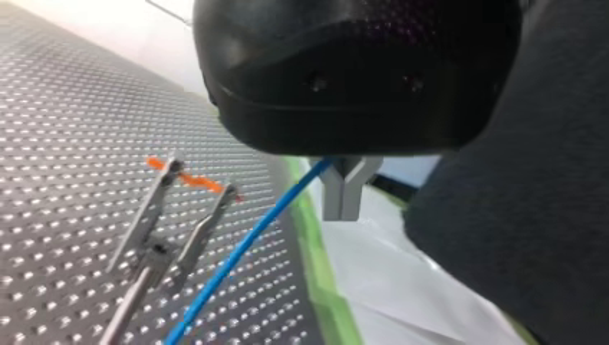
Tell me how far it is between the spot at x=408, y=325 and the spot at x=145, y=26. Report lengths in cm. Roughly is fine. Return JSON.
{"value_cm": 100}
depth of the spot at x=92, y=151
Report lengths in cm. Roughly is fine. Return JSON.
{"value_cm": 45}
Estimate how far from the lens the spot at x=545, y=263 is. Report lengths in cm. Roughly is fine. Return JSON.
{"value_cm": 72}
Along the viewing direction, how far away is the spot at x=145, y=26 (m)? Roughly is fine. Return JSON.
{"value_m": 1.13}
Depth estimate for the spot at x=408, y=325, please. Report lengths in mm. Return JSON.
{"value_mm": 515}
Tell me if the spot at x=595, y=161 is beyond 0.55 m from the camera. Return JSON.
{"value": true}
